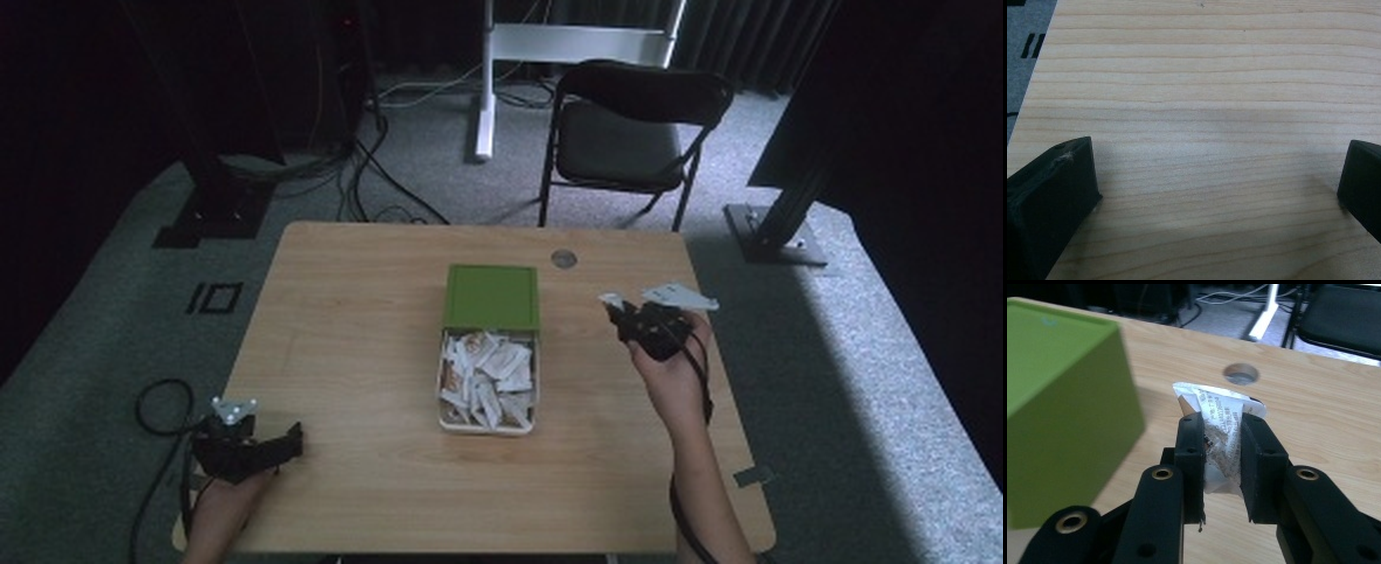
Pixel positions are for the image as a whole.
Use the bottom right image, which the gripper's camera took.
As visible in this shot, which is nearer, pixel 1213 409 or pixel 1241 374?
pixel 1213 409

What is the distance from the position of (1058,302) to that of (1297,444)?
1463mm

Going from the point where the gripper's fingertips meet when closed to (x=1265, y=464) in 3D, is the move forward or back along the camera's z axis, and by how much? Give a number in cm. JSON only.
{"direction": "back", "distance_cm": 3.6}

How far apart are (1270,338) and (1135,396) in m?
1.497

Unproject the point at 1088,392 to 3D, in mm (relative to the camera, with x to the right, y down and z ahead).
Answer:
(-78, -24, 188)

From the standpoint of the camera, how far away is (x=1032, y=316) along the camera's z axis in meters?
0.222

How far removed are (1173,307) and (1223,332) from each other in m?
0.369

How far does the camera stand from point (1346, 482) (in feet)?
0.796

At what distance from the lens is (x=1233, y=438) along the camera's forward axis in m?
0.100

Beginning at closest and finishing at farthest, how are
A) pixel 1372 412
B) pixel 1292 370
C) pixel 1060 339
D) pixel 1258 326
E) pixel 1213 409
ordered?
pixel 1213 409, pixel 1060 339, pixel 1372 412, pixel 1292 370, pixel 1258 326

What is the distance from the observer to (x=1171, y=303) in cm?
159.5

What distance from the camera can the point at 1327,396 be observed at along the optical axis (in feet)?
1.045

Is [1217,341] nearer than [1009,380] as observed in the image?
No

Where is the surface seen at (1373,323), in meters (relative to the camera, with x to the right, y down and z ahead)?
(0.526, -0.293, 0.737)

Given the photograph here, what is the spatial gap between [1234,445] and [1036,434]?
0.415 ft

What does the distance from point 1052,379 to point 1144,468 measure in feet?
0.431

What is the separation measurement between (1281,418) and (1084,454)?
214 millimetres

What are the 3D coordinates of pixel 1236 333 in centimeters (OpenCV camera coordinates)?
(27.3, -58.0, 162.3)

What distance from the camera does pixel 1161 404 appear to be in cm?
32.0

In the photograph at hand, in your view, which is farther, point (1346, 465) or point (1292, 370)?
point (1292, 370)

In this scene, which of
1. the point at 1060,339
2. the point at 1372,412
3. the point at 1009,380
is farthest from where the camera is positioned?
the point at 1372,412

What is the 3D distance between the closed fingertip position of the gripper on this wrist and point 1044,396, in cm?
11.1

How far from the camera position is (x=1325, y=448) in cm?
26.8

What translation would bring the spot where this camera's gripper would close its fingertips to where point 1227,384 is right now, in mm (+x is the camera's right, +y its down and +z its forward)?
(35, -59, 228)

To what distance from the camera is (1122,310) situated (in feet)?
5.118

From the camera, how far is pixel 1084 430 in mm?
197

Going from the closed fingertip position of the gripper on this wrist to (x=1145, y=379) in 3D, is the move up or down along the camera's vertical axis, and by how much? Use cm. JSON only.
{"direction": "up", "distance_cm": 6.9}
